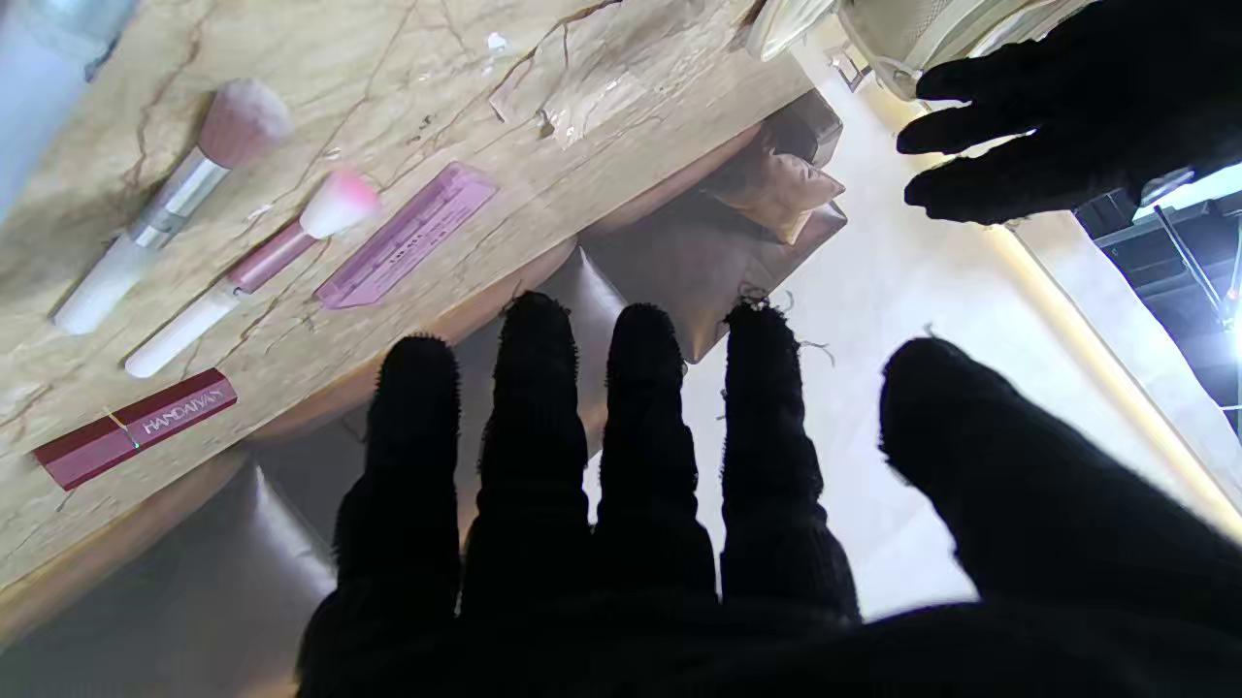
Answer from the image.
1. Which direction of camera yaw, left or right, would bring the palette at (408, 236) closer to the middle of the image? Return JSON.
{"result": "left"}
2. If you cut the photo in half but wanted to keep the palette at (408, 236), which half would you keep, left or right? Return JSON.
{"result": "left"}
